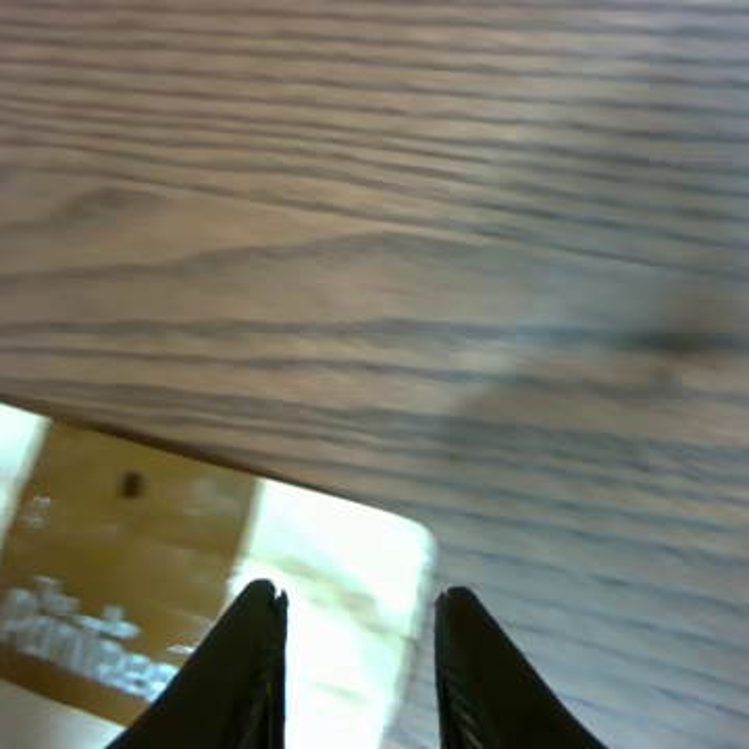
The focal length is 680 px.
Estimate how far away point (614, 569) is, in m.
0.140
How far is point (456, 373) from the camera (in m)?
0.148
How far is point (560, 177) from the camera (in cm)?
13.3
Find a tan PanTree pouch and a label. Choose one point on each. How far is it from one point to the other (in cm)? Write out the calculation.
Tan PanTree pouch: at (98, 539), depth ≈ 17.3 cm
Label: at (102, 604), depth ≈ 16.8 cm
Offset in the image plane ≈ 1.5 cm
Depth offset = 17.3 − 16.8 = 0.5 cm
Total distance = √(offset in the image plane² + depth offset²) = √(1.5² + 0.5²) = 1.6 cm
